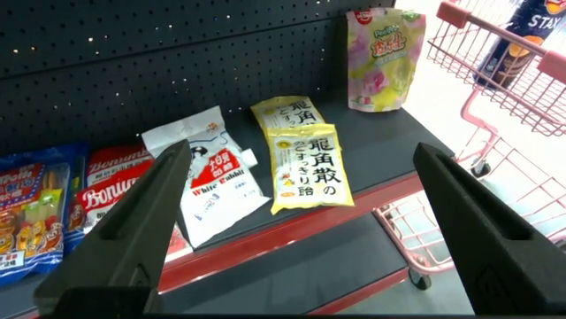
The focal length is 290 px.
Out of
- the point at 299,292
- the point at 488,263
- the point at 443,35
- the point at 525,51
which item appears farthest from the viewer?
the point at 299,292

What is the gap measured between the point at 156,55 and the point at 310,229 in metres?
0.39

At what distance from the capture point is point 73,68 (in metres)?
0.45

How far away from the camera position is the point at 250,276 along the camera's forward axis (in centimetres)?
77.9

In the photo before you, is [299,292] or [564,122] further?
[299,292]

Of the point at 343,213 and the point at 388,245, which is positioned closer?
the point at 343,213

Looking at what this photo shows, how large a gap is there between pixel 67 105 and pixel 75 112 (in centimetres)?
1.7

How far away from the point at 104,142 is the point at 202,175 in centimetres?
24.0

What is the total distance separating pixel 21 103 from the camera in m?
0.45

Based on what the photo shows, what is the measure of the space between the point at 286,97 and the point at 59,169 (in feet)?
1.45

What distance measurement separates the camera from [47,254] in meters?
0.39

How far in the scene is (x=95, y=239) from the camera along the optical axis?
0.07 m

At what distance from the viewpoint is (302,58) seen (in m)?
0.60

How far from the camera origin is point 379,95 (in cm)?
60.7

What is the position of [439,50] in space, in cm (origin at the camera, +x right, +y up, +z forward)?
(31.8, 23.1, 57.9)

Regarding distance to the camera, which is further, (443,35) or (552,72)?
(443,35)

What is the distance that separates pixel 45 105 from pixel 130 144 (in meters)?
0.14

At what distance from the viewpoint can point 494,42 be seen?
0.50m

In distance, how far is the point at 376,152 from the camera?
0.55 m

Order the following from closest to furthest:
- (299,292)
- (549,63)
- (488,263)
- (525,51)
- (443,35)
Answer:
(488,263)
(549,63)
(525,51)
(443,35)
(299,292)

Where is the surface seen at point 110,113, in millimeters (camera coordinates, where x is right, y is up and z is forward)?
(-309, 94, 523)

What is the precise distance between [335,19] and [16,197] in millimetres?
622

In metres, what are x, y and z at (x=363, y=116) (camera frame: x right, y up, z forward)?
(0.179, 0.107, 0.628)
